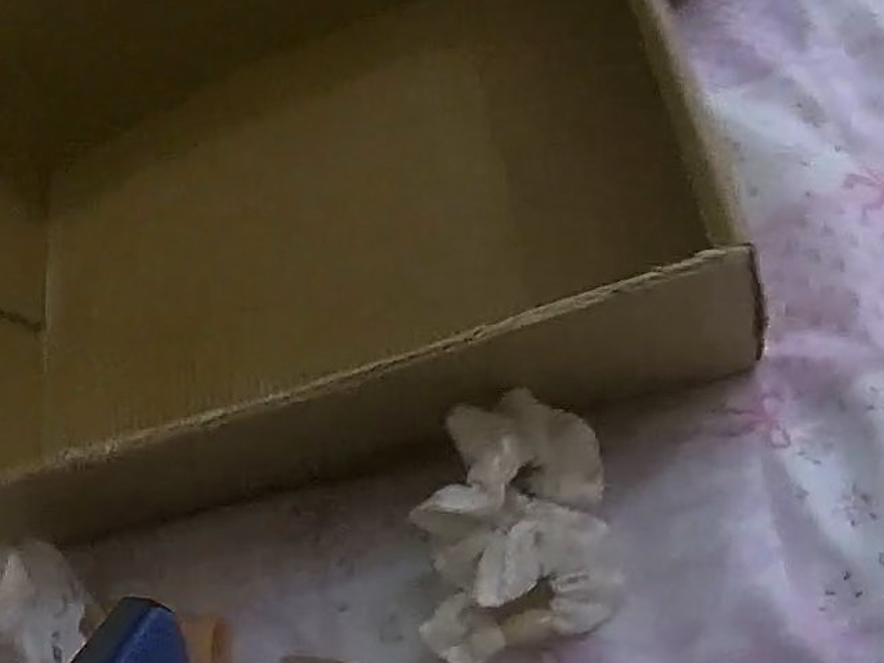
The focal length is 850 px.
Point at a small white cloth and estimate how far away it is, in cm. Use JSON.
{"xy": [517, 529], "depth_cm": 18.7}
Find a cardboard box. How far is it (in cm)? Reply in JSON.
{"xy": [301, 136], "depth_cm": 30.6}
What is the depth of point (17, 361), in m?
0.305
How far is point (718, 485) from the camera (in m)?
0.211
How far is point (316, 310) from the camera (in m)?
0.281
